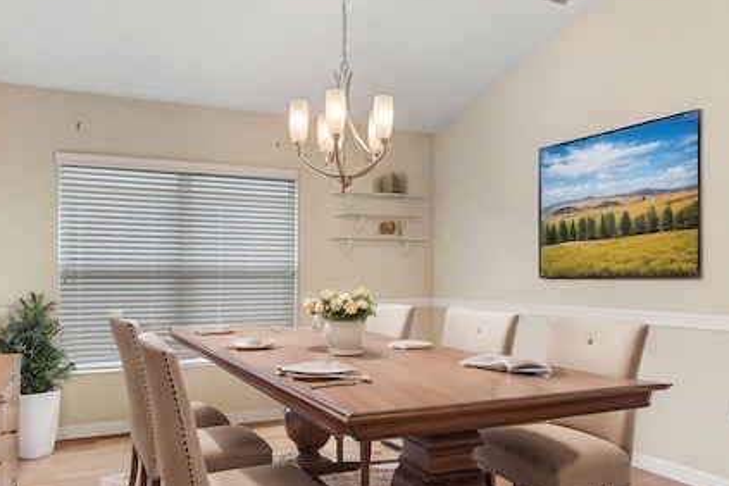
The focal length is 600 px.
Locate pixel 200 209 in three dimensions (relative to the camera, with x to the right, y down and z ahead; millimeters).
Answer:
(-1280, -257, 4668)

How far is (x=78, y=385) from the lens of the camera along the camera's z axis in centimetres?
417

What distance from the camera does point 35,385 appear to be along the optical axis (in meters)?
3.68

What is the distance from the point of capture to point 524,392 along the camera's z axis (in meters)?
1.74

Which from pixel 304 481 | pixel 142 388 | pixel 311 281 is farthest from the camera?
pixel 311 281

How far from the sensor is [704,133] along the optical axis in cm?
343

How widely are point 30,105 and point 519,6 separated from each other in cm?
336

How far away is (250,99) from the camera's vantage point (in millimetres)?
4674

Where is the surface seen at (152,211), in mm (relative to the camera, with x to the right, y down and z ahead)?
(-1605, -237, 4507)

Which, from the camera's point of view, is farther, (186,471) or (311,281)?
(311,281)

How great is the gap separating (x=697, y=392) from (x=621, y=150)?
1.50 meters

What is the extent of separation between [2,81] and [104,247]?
50.5 inches

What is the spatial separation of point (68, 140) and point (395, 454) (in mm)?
3156

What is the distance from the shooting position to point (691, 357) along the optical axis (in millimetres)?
3450

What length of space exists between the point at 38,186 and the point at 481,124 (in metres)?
3.41

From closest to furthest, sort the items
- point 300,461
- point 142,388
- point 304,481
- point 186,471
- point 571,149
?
1. point 186,471
2. point 304,481
3. point 142,388
4. point 300,461
5. point 571,149

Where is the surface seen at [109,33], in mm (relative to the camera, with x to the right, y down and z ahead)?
(-1590, -1296, 3776)

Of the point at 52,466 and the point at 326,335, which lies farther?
the point at 52,466

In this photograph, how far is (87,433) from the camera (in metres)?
4.15

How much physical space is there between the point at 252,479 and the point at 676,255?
278 cm

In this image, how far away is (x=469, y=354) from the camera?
8.69ft

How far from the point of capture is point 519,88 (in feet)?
15.4
